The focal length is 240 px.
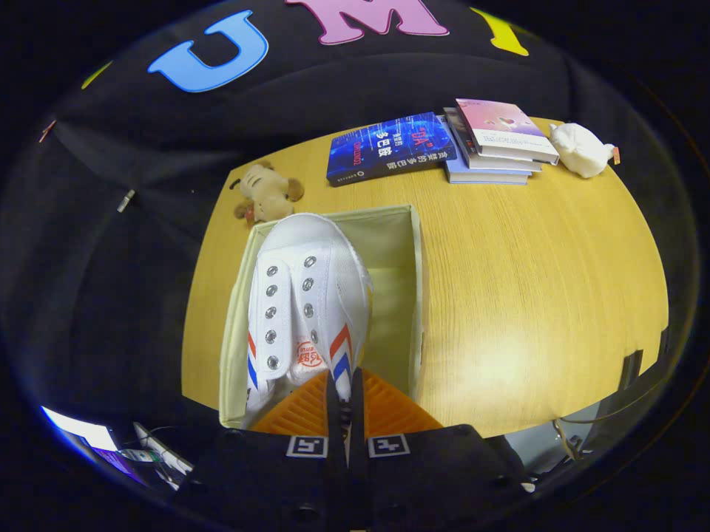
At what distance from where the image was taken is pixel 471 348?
299 mm

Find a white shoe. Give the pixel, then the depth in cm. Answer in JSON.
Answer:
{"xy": [304, 295], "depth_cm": 14.3}

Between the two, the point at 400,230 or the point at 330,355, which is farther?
the point at 400,230

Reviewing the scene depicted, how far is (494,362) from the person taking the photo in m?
0.278

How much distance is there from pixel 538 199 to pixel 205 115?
0.922 m

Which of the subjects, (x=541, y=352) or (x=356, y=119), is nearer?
(x=541, y=352)

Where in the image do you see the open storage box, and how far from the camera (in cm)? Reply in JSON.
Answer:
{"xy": [418, 295], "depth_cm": 18.7}

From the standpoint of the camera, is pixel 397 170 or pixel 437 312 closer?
pixel 437 312

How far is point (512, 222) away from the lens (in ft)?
1.150

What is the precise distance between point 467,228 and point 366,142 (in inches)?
12.09

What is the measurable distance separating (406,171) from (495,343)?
15.61 inches

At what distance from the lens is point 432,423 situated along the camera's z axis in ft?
0.244

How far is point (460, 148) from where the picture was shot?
15.99 inches

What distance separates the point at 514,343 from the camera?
0.278m

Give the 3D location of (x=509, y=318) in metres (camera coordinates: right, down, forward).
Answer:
(0.227, 0.086, 0.295)

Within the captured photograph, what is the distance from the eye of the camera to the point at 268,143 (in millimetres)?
681

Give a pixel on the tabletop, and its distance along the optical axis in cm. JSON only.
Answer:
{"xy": [533, 295], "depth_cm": 29.3}

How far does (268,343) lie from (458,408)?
30.2cm

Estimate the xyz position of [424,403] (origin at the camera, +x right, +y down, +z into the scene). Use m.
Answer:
(0.102, 0.224, 0.286)

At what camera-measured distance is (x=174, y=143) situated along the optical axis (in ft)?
1.885
